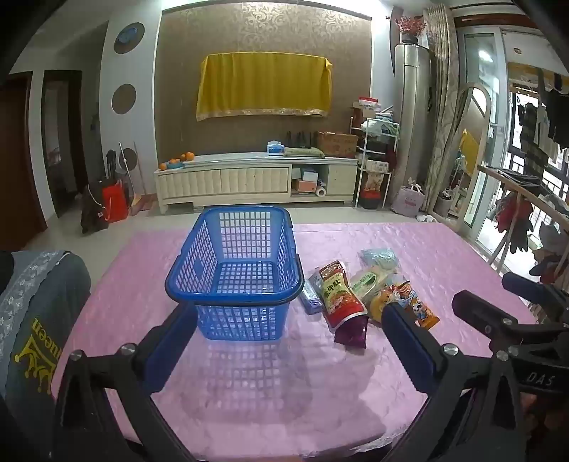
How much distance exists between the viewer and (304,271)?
1.595 ft

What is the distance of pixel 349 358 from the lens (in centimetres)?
29.7

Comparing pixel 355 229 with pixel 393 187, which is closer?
pixel 355 229

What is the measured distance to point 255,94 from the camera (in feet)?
5.03

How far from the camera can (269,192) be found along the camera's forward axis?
175.9cm

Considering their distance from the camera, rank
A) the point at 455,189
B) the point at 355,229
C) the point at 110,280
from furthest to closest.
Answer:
the point at 455,189
the point at 355,229
the point at 110,280

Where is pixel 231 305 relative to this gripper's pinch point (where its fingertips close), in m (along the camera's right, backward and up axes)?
(-0.064, -0.104, -0.041)

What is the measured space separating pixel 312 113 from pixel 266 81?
0.49m

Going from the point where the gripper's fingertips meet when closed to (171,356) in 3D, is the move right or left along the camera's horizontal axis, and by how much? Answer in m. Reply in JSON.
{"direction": "left", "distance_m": 0.048}

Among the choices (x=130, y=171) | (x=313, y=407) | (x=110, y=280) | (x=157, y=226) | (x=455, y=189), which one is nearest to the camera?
(x=313, y=407)

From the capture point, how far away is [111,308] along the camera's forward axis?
1.070ft

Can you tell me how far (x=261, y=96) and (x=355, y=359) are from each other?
6.247ft

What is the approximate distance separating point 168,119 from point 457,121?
8.965 ft

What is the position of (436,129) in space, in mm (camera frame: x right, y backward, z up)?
(1408, -1518, 1025)

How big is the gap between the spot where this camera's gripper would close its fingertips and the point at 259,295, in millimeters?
119

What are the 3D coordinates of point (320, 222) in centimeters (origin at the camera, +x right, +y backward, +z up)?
(24.7, -163.3, 12.0)

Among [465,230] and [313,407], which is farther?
[465,230]

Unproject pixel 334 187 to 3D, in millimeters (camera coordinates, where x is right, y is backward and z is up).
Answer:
(402, -1834, 441)

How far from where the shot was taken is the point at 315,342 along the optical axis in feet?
1.07

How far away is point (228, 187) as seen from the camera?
65.70 inches

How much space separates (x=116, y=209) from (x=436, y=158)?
2.99 m

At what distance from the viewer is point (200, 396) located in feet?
0.74

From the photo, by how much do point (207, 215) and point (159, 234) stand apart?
10.99 inches

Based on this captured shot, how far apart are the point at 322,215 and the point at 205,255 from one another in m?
1.40

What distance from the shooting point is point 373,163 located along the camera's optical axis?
1685 mm

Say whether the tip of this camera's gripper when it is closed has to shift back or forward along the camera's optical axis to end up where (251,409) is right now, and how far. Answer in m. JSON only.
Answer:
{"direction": "forward", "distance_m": 0.091}

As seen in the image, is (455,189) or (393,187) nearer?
(393,187)
